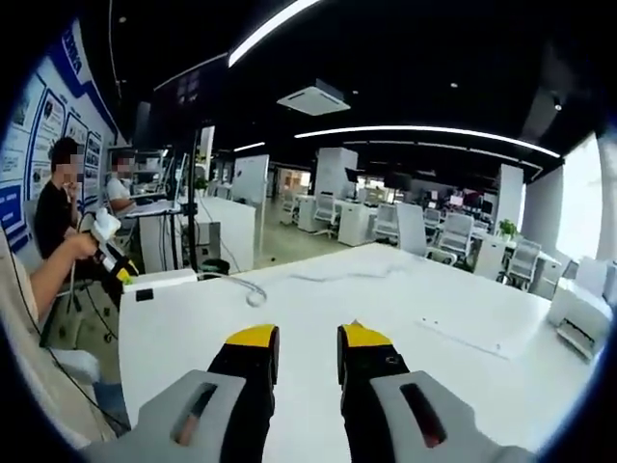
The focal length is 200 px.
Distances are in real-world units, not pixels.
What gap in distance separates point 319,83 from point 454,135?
3.309m

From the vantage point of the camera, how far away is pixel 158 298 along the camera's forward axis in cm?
37.1

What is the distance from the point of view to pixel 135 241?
192.0 centimetres

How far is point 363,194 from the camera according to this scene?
199.11 inches

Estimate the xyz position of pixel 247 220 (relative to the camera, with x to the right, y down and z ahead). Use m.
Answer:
(-0.626, -0.148, 2.037)

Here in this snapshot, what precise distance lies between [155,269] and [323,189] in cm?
454.2

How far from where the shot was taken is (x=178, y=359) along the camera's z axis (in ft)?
0.763

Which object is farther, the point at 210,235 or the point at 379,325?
the point at 210,235

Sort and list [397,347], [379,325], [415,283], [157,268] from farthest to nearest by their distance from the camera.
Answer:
[157,268] → [415,283] → [379,325] → [397,347]

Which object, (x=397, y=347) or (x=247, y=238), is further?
(x=247, y=238)

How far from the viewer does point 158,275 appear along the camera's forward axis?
45.1 cm

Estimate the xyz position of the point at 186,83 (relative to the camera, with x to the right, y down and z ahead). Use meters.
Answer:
(-0.581, -0.726, 0.637)

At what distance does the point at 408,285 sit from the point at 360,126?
4302 millimetres

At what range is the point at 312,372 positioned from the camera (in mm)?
267

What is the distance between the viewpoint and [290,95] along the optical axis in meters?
2.671

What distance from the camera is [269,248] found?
3.128 m

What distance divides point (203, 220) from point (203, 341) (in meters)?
1.700

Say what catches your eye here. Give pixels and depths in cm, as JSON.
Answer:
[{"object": "bare table", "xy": [318, 309], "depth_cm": 45.5}]
